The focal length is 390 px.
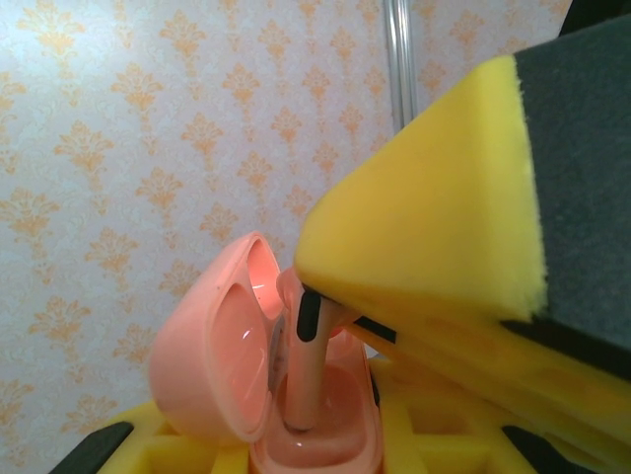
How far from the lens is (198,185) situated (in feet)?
1.710

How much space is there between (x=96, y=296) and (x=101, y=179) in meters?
0.137

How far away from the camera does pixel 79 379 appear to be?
1.471 feet

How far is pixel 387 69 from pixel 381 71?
0.068ft

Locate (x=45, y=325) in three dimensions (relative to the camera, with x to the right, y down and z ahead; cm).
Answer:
(-29.2, 9.6, 42.3)

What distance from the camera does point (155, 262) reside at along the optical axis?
49.4 cm

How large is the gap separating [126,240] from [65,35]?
23.1cm

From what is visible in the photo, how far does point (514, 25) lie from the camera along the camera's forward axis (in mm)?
594

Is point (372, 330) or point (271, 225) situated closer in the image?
point (372, 330)

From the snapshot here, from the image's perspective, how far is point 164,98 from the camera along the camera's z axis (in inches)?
18.97

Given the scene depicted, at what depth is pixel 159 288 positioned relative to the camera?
0.500m

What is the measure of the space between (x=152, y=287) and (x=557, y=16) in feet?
2.227

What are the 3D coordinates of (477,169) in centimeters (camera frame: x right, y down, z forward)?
(1.7, -0.7, 4.0)

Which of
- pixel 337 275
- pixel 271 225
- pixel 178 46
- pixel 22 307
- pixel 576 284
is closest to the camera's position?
pixel 576 284

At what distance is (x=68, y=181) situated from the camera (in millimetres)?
425

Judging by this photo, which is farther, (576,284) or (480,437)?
(480,437)

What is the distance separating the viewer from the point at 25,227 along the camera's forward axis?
404mm
